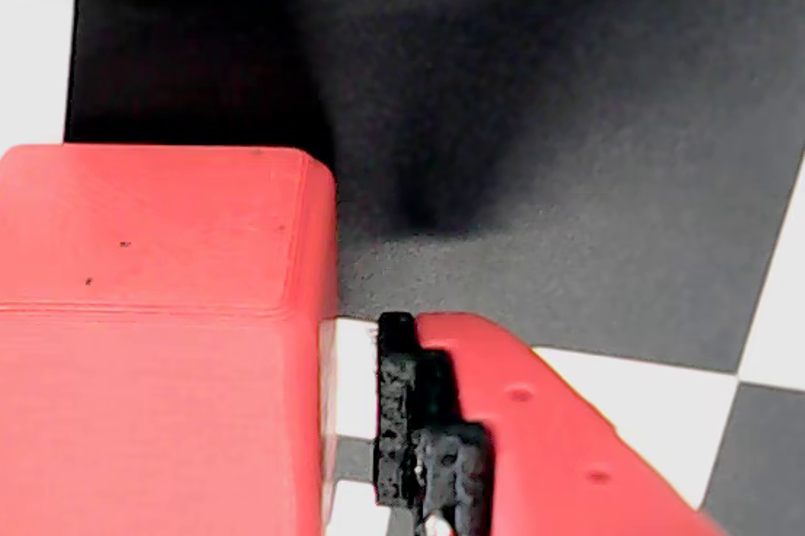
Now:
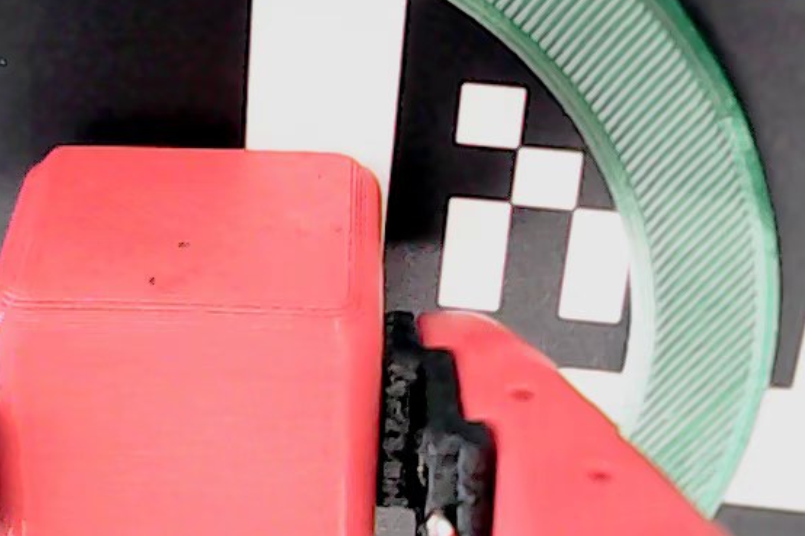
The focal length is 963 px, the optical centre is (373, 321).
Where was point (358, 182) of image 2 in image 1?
moved
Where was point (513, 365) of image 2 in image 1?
moved
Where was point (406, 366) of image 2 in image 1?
moved
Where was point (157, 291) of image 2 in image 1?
moved
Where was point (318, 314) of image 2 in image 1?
moved
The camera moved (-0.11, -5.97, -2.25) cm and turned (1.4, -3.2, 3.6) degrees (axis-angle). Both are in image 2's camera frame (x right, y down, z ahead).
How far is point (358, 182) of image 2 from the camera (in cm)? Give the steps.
Match in image 1: it moved, so can't triangulate
Estimated depth ≈ 13.6 cm
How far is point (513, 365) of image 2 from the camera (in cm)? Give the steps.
Match in image 1: it moved, so can't triangulate
Estimated depth ≈ 12.0 cm
